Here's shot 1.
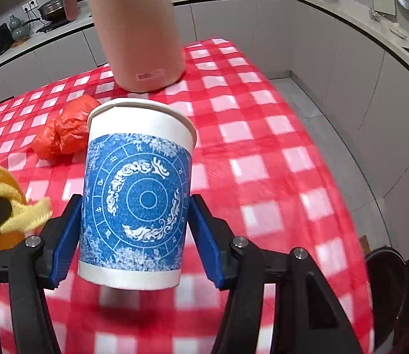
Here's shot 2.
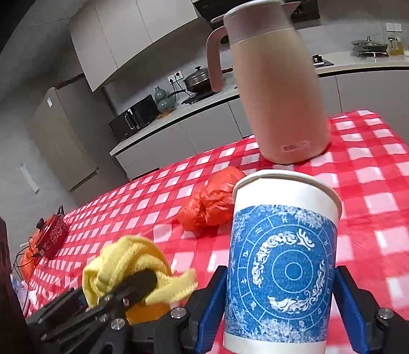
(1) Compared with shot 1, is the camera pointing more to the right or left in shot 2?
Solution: left
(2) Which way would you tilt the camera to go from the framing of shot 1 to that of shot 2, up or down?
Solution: up
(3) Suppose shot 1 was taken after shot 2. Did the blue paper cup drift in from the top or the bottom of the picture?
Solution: the bottom
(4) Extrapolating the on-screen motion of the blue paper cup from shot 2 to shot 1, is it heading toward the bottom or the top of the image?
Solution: the top
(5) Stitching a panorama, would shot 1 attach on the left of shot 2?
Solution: no
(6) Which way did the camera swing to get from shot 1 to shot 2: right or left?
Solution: left
